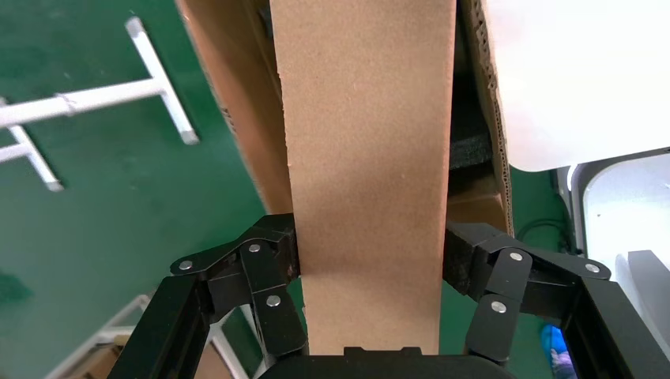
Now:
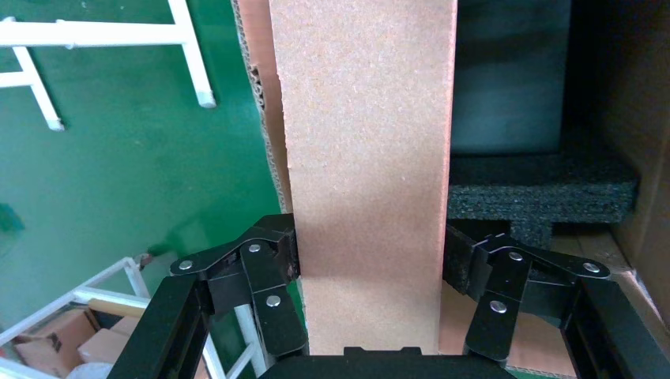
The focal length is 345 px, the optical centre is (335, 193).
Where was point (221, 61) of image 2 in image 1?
[196, 103]
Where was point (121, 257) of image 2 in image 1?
[133, 299]
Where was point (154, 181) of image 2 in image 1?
[153, 220]
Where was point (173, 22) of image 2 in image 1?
[150, 76]
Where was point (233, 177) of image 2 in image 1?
[224, 202]
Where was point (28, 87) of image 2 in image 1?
[25, 157]
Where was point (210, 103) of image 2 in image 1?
[194, 139]
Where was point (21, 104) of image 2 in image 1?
[20, 173]
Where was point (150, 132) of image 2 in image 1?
[143, 176]
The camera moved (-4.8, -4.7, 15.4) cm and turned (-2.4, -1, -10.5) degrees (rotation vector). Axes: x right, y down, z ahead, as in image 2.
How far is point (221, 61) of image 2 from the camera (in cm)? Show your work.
Match in image 1: (196, 103)
Lens distortion: small
Corrected for the turn = (196, 103) rotated by (2.4, 1, 10.5) degrees = (221, 65)
Shift in y = 65 − 61 = 4 px, too small to triangulate
Depth ≈ 125.1 cm
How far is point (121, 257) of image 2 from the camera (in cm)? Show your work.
Match in image 1: (133, 299)
Lens distortion: small
Corrected for the turn = (133, 299) rotated by (2.4, 1, 10.5) degrees = (129, 245)
Shift in y = 245 − 257 = -12 px
Pixels from centre = 245 − 193 = 52 px
Depth = (focal length × move down − pixels from centre × move ahead) ÷ shift = (345 × (-4.7) − 52 × 15.4) ÷ (-12) = (-1621.5 − 800.8) ÷ (-12) = -2422.3 ÷ (-12) = 201.9 cm
